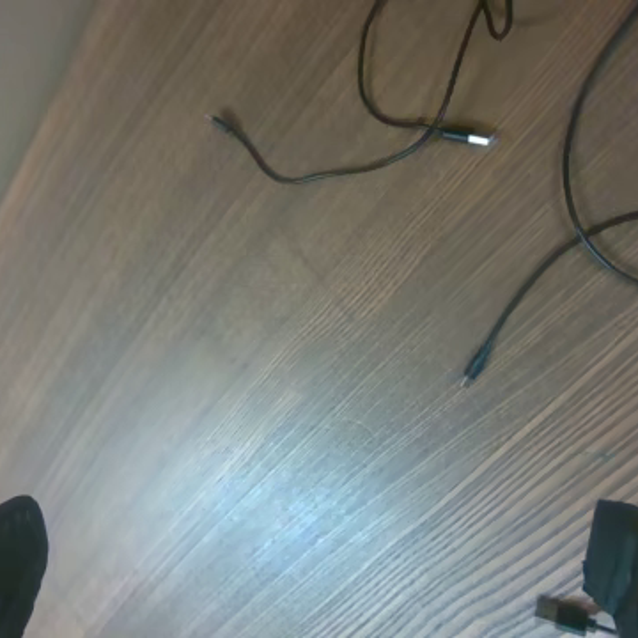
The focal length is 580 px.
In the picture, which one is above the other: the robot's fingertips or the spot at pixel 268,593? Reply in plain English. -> In the picture, the robot's fingertips are above the spot at pixel 268,593.
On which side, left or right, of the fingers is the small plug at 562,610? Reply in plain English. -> Horizontally, the small plug at 562,610 is offset from the gripper to the right.
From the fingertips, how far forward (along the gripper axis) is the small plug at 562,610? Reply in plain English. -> The approach-axis offset between the TCP and the small plug at 562,610 is 173 millimeters.
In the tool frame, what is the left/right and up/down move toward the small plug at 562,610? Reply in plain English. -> The sideways and vertical offset from the gripper's axis to the small plug at 562,610 is 144 millimeters right and 237 millimeters down.
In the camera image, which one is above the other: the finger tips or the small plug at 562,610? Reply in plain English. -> In the camera image, the finger tips are above the small plug at 562,610.
